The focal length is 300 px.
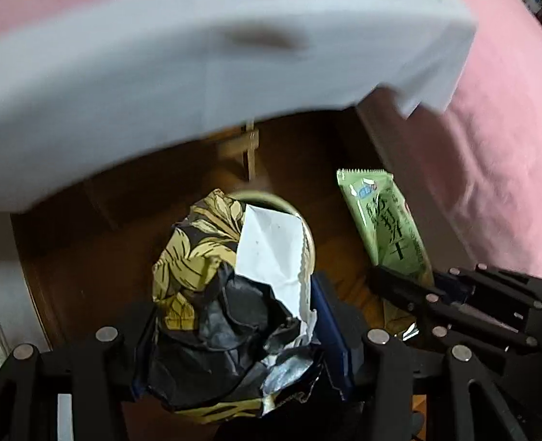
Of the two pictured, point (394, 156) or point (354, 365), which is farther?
point (394, 156)

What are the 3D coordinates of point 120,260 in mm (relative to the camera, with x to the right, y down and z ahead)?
(-385, 107, 693)

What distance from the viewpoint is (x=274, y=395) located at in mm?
80

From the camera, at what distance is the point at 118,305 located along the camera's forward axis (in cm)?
67.5

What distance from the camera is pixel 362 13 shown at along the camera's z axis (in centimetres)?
17.5

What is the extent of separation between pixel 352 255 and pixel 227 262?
818 millimetres

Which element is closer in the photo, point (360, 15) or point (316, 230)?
point (360, 15)

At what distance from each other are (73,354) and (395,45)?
31.6 centimetres

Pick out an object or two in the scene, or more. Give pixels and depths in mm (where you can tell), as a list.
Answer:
- floor (72, 264): 654 mm
- snack packet (385, 220): 181 mm
- cloth-covered table (192, 71): 165 mm
- round bin (310, 235)
- crumpled wrapper (231, 312): 78 mm
- bed (505, 109)

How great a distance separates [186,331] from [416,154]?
0.54 metres

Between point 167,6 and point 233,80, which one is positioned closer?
point 167,6

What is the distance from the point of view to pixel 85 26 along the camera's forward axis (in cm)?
11.7

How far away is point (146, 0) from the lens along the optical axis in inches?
5.07

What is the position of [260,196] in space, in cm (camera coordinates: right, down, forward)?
(-1.9, -4.6, 57.0)

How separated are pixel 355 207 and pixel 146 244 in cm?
65.5

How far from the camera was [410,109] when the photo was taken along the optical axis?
0.39 m

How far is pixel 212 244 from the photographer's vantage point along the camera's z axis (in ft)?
0.27

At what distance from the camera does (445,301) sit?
13.1 cm
